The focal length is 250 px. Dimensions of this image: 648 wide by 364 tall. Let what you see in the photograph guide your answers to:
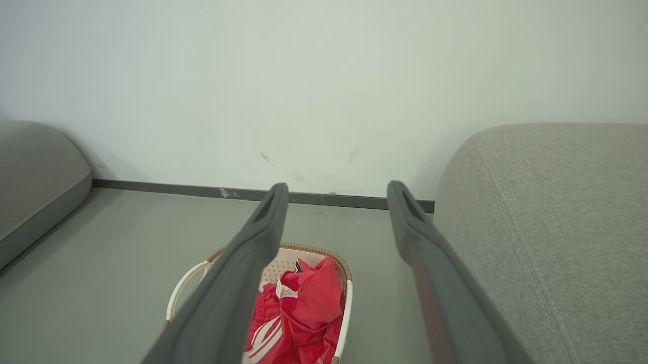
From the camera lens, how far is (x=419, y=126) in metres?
0.550

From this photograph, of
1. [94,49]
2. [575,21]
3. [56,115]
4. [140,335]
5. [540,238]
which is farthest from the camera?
[56,115]

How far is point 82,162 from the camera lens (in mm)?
853

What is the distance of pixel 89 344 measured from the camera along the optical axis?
1.685 ft

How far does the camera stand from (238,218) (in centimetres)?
77.9

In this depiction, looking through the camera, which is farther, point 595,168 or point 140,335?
point 140,335

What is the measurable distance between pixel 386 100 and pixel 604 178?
0.365 metres

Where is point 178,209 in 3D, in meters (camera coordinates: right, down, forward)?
(-0.498, 0.100, 0.850)

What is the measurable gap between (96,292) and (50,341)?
12.7 centimetres

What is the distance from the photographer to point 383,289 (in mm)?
550

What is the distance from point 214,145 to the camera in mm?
735

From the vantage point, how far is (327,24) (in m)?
0.467

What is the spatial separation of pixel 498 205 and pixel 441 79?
0.294 meters

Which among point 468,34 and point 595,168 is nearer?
point 595,168

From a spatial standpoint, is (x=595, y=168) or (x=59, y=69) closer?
(x=595, y=168)

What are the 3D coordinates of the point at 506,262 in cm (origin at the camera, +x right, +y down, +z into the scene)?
(18.0, 8.3, 24.6)

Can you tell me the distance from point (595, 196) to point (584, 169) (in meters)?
0.047

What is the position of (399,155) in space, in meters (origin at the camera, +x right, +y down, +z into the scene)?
(0.181, -0.059, 0.611)

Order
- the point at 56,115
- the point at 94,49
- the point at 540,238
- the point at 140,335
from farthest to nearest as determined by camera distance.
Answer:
the point at 56,115 → the point at 94,49 → the point at 140,335 → the point at 540,238

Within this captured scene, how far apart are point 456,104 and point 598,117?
0.253 metres

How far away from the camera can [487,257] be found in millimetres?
273

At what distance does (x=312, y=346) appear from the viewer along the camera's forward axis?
0.407m

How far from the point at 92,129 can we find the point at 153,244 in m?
0.462
